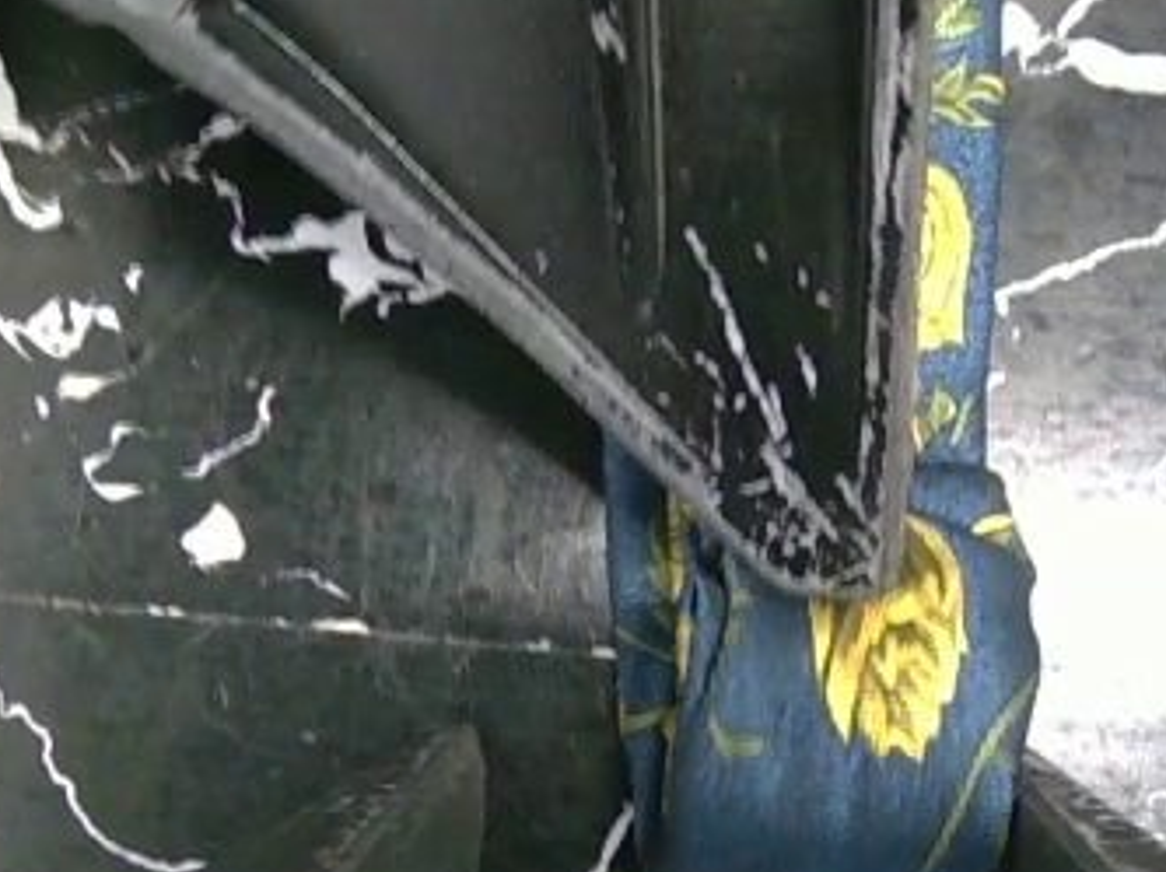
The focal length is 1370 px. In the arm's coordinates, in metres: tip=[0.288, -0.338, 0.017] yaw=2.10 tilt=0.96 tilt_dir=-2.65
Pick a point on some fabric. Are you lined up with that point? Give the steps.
Fabric: at (821, 747)
Where the gripper would land, going straight down: (719, 778)
Error right in the image ≈ 0.008 m
Error up in the image ≈ 0.004 m
Image right, in the arm's axes = (cos(yaw), sin(yaw)) = (cos(2.10), sin(2.10)) = (-0.505, 0.863)
Image up, in the arm's axes = (-sin(yaw), cos(yaw)) = (-0.863, -0.505)
Move = error right * image right + error up * image up = 0.008 * (-0.505, 0.863) + 0.004 * (-0.863, -0.505) = (-0.007, 0.005) m
Goal = tip + move = (0.288, -0.338) + (-0.007, 0.005) = (0.281, -0.333) m
Length of the move = sqrt((-0.007)^2 + 0.005^2) = 0.009 m
Lined up (within 0.02 m)? 0.009 < 0.02, so yes
